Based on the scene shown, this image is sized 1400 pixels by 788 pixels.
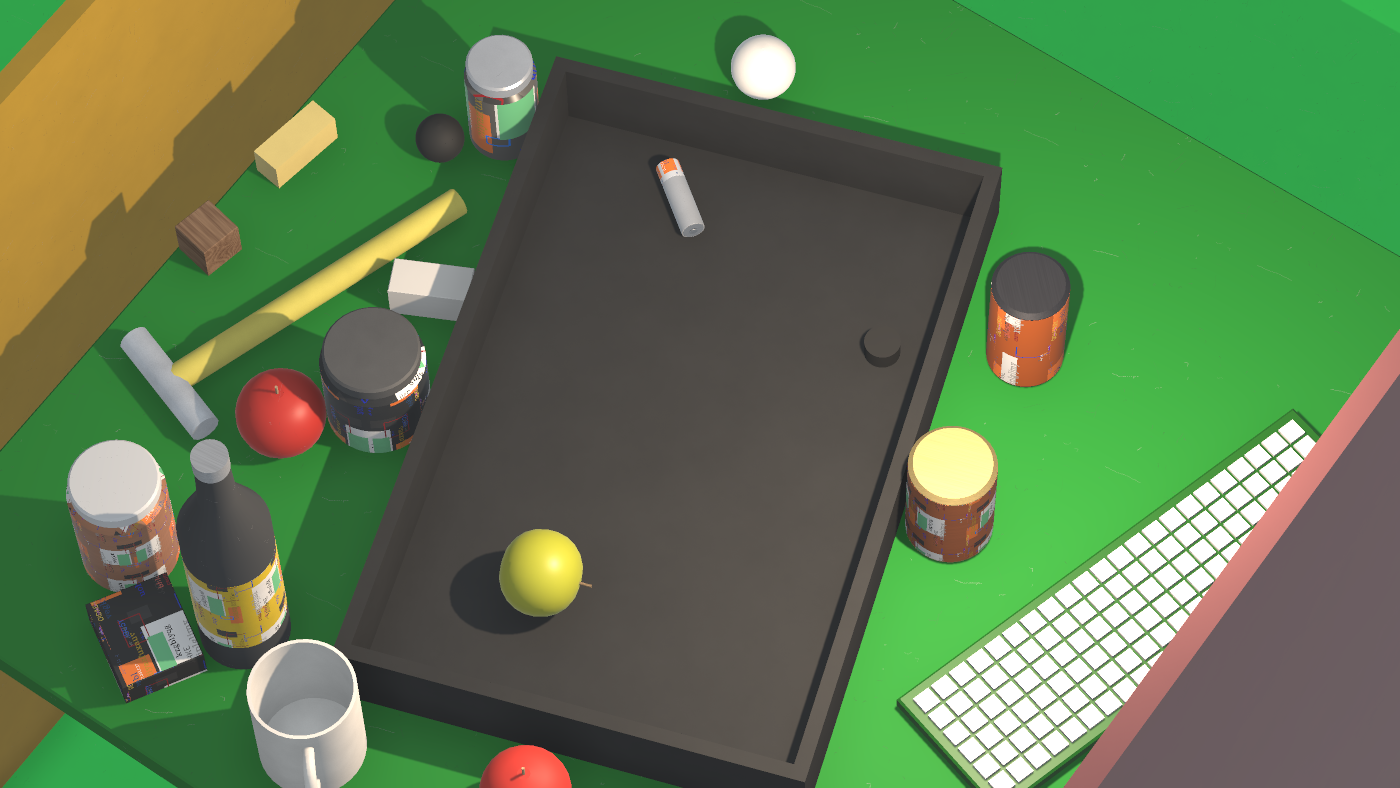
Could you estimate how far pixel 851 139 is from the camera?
13.963ft

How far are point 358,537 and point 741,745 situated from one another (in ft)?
1.230

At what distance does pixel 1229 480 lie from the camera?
4.157m

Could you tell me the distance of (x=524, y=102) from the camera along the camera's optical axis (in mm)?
4264

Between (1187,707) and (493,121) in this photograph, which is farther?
(493,121)

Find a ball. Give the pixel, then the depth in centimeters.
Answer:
[439, 138], 430.4 centimeters

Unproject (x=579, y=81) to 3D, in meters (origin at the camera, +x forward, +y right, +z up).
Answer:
(4.301, -0.104, 0.271)

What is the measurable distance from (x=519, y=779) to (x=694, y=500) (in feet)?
1.065

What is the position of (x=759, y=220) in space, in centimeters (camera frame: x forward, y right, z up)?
(430.2, 5.2, 15.0)

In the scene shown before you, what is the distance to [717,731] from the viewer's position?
4.066 meters

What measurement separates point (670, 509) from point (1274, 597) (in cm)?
63.9

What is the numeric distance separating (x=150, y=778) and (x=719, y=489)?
3.000ft

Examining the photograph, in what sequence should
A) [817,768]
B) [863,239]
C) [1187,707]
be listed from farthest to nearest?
[863,239] > [817,768] > [1187,707]

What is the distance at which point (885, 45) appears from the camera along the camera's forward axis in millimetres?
4391

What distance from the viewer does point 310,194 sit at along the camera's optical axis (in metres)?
4.324

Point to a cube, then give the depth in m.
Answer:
(208, 237), 4.260 m

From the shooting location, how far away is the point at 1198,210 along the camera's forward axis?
4305 mm

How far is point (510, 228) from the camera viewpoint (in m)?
4.233

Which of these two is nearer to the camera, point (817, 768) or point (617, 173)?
point (817, 768)
